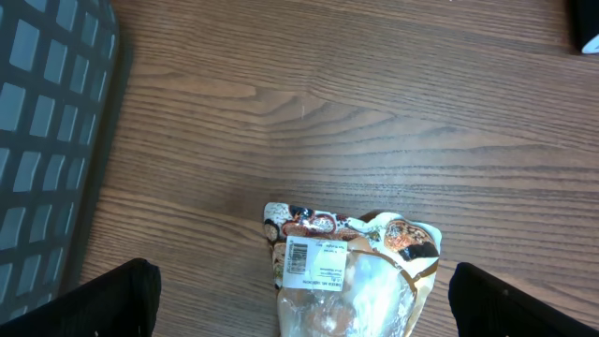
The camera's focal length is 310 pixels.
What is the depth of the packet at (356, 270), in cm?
25.1
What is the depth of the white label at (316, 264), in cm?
24.9
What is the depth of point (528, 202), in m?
0.269
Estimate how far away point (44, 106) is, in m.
0.190
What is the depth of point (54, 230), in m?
0.224
